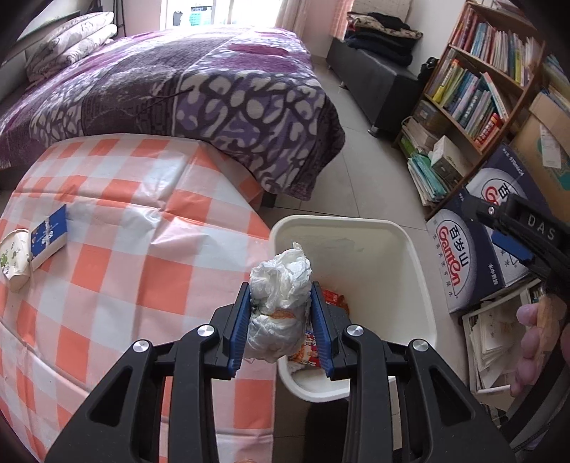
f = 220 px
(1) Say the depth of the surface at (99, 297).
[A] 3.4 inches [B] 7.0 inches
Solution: B
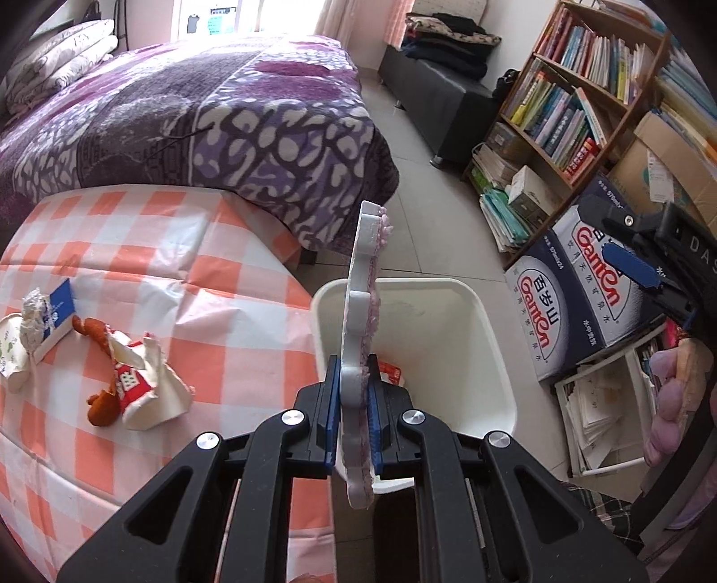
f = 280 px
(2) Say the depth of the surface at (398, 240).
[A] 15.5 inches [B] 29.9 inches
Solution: B
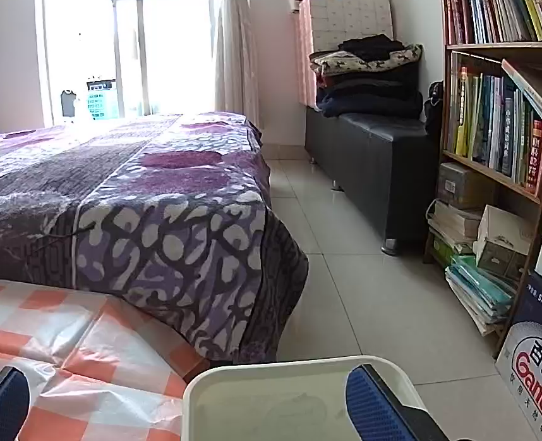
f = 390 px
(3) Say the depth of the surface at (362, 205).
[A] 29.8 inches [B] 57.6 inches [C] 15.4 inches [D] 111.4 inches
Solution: B
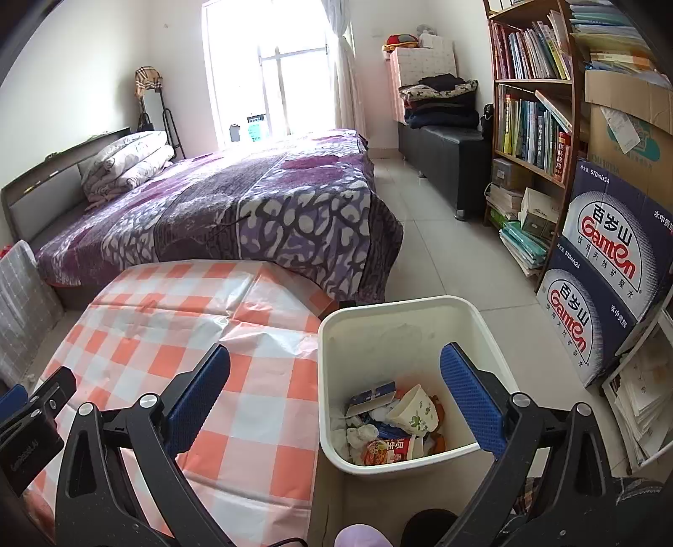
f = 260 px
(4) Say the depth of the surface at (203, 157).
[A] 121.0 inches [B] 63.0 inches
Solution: B
